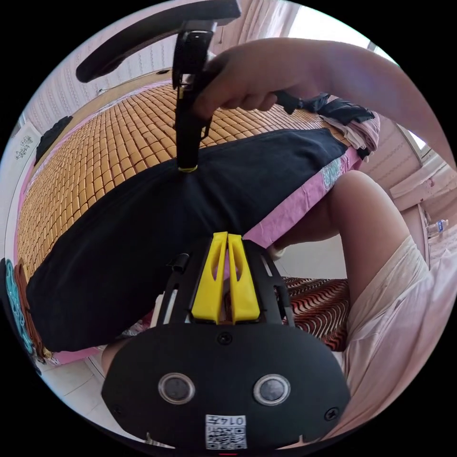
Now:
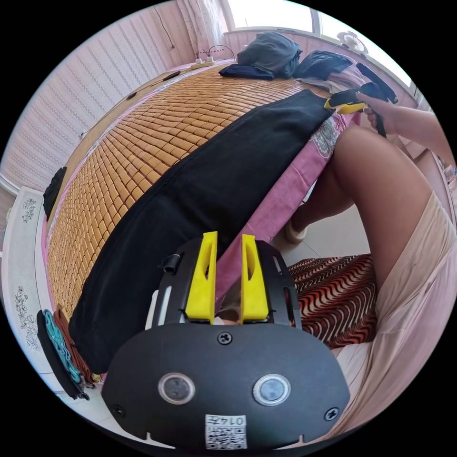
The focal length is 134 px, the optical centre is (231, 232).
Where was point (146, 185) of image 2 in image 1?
[164, 156]
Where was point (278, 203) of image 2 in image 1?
[285, 214]
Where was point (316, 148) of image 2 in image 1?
[322, 179]
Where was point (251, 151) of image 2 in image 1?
[275, 163]
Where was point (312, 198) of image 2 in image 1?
[301, 222]
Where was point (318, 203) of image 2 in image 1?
[304, 228]
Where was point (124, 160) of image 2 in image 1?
[143, 126]
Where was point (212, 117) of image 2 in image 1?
[243, 121]
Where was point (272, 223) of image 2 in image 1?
[276, 229]
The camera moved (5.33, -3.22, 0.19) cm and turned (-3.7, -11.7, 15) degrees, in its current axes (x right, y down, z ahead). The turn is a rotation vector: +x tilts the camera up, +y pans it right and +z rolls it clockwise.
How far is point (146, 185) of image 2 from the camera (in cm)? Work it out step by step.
Match in image 1: (164, 156)
Lens distortion: too large to triangulate
Depth ≈ 23.1 cm
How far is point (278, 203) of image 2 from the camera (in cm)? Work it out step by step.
Match in image 1: (285, 214)
Lens distortion: small
Corrected for the turn = (285, 214) rotated by (3.7, 11.7, -15) degrees = (312, 184)
Parallax in x = 312 − 278 = 34 px
Pixels from centre = 312 − 231 = 81 px
Depth = (focal length × move right − pixels from centre × move ahead) ÷ parallax = (134 × 5.33 − 81 × 0.19) ÷ 34 = (714.22 − 15.39) ÷ 34 = 698.83 ÷ 34 = 20.6 cm
